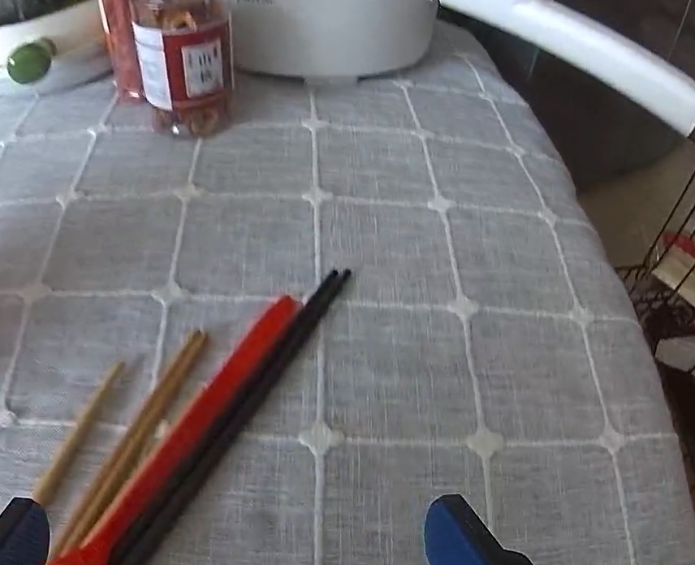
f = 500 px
In this image, the depth of pixel (92, 483) is roughly 0.164 metres.
The depth at pixel (439, 23) is 0.462 metres.
Between pixel (404, 64) and pixel (62, 446), the one lying at greater depth is pixel (404, 64).
